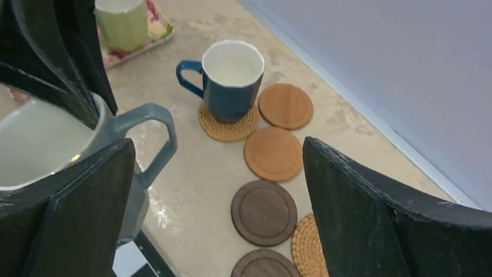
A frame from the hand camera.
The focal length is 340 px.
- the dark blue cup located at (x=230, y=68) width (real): 10.4 cm
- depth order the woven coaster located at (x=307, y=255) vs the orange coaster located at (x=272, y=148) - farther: The orange coaster
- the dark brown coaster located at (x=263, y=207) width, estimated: 8.8 cm
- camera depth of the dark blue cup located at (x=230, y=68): 49.3 cm
